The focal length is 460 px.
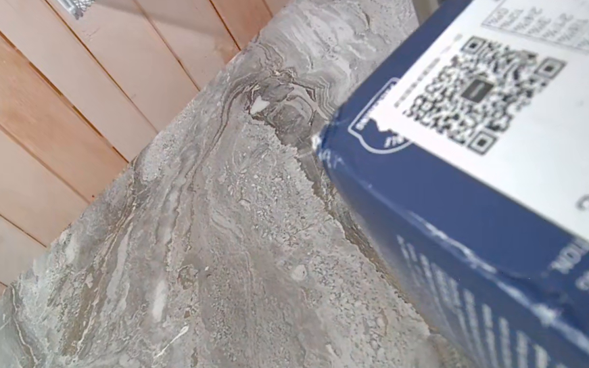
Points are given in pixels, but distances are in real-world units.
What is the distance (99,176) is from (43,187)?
0.197ft

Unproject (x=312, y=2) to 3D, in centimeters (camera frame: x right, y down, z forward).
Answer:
(1.5, -16.5, 47.0)

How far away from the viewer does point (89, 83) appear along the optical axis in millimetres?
489

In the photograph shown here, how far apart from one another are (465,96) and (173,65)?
0.482 metres

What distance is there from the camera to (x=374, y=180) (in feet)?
0.312

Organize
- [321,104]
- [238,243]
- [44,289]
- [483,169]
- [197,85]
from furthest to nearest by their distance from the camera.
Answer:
[197,85] → [44,289] → [321,104] → [238,243] → [483,169]

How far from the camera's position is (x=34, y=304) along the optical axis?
39.3 centimetres

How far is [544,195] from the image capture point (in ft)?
0.248

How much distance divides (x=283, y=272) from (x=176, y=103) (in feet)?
1.097

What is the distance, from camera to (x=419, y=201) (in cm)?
8.7

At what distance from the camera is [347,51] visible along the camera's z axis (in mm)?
389

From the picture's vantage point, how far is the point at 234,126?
15.90 inches

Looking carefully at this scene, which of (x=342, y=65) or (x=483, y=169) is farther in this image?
(x=342, y=65)

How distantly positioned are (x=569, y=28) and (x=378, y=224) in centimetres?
5.0

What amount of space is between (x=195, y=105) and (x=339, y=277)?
0.274 meters

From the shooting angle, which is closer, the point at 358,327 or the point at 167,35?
the point at 358,327

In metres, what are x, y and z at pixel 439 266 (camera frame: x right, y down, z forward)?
(0.028, 0.015, 0.088)

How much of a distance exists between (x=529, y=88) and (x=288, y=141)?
0.270 metres

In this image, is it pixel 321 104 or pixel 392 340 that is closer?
pixel 392 340

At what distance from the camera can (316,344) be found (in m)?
0.235

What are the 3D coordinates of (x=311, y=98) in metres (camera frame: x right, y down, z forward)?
(0.012, -0.062, 0.374)

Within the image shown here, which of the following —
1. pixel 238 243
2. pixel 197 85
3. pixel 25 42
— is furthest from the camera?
pixel 197 85

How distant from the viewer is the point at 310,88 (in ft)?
1.251
